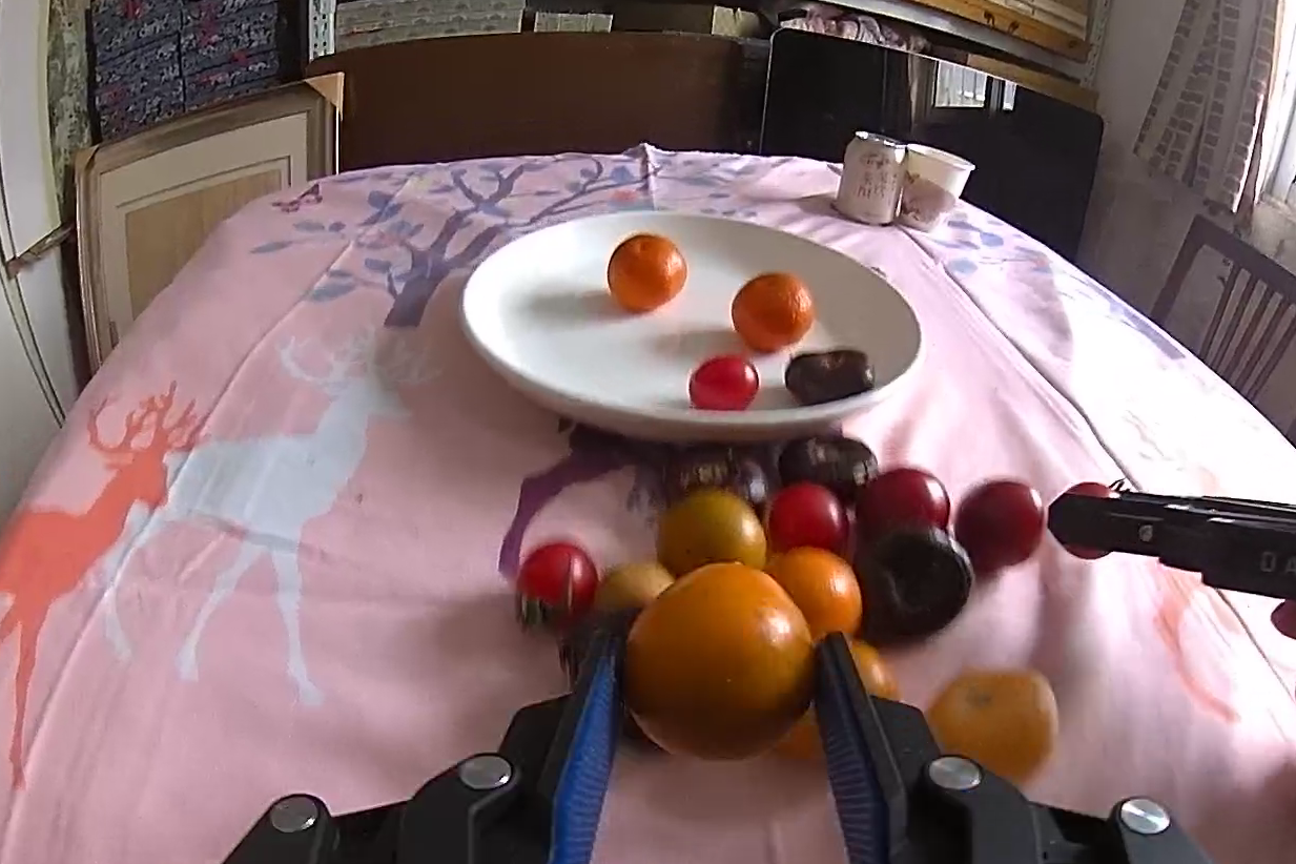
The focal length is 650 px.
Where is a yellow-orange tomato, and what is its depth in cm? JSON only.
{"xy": [720, 661], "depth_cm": 10.4}
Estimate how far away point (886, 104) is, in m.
1.195
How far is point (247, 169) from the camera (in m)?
0.890
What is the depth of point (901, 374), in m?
0.303
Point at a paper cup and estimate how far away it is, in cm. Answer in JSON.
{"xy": [933, 183], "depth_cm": 58.8}
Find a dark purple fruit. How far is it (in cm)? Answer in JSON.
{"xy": [828, 376], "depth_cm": 30.3}
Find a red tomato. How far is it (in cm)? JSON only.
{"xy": [723, 382], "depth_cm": 29.0}
